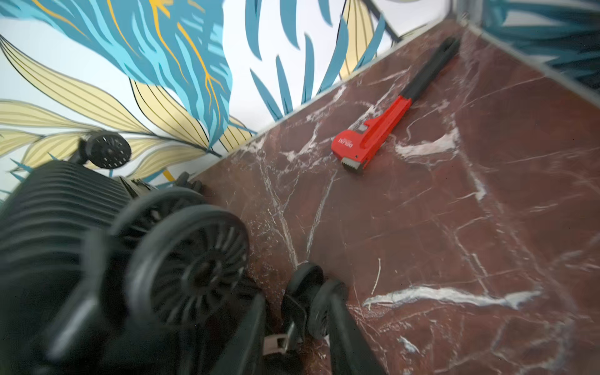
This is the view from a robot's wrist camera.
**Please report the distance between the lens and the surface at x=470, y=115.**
24.2 cm or so.

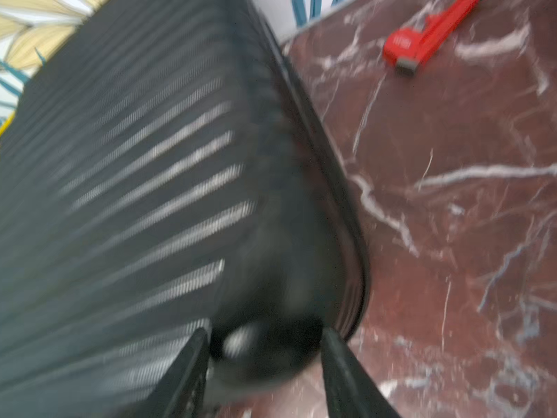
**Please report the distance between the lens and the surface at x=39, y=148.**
19.5 cm or so.

